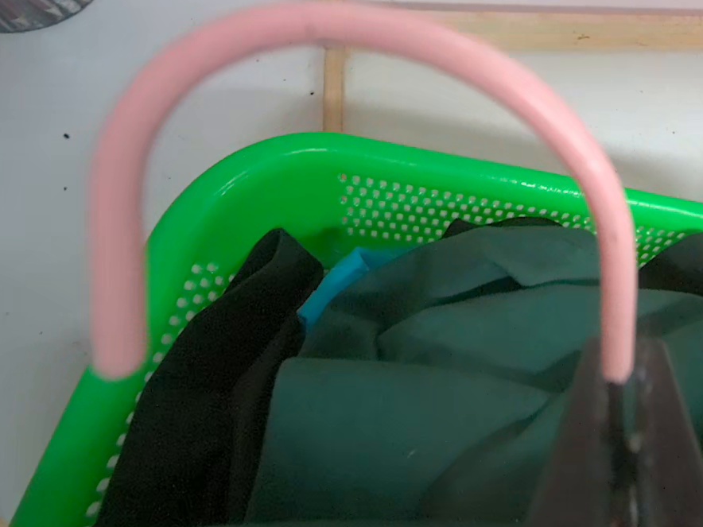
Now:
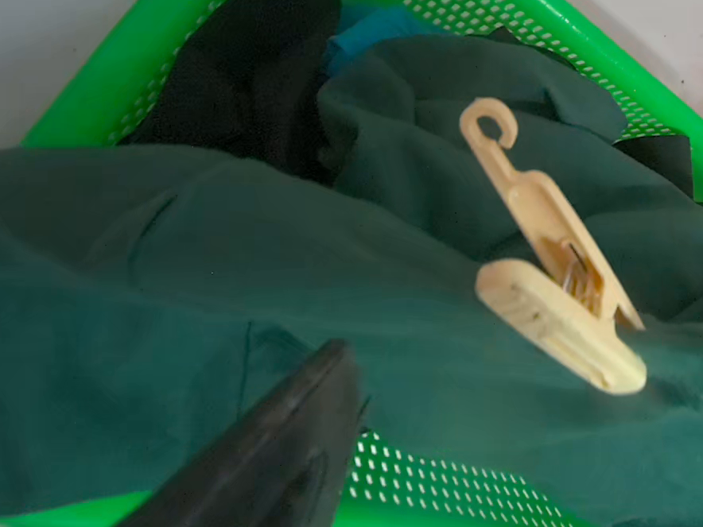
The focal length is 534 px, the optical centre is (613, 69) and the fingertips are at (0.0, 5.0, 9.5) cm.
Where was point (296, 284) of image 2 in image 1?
out of view
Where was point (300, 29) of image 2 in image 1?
[277, 314]
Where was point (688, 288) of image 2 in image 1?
out of view
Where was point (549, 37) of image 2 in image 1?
[512, 206]
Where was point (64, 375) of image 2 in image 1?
out of view
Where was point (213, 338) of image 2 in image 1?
out of view
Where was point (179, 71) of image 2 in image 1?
[145, 414]
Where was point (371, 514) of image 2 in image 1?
out of view
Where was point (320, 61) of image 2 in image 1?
[290, 339]
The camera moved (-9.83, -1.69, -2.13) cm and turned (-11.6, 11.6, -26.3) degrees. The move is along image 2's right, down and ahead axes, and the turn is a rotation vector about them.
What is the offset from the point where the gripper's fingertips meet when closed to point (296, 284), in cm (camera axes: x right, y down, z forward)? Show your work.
Same point in image 1: out of view, so can't triangulate
Depth ≈ 14.8 cm
Right of the camera ≈ -8.8 cm
Down from the camera ≈ 5.6 cm
Offset = (right, down, depth) - fingertips = (-8.8, 5.6, 14.8) - (0.0, 5.0, 9.5) = (-8.8, 0.6, 5.3) cm
Between the fingers? no
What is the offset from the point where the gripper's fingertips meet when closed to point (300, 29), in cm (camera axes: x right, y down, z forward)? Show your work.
Same point in image 1: (277, 314)
Lens distortion: small
With the camera's turn undone = (277, 314) rotated by (11.6, -11.6, 26.3) degrees = (60, 9)
Shift in x = 60 - 300 = -240 px
Pixels from centre = 60 - 613 = -553 px
Depth = (focal length × move right - pixels from centre × move ahead) / shift = (534 × (-9.83) - (-553) × (-2.13)) / (-240) = (-5249.22 - 1177.89) / (-240) = -6427.11 / (-240) = 26.8 cm
Right of the camera = (x - centre x) × depth / focal length = (300 - 613) × 26.8 / 534 = -15.7 cm
Down from the camera = (y - centre y) × depth / focal length = (29 - 69) × 26.8 / 534 = -2.0 cm
Offset = (right, down, depth) - fingertips = (-15.7, -2.0, 26.8) - (0.0, 5.0, 9.5) = (-15.7, -7.0, 17.3) cm
Between the fingers? no
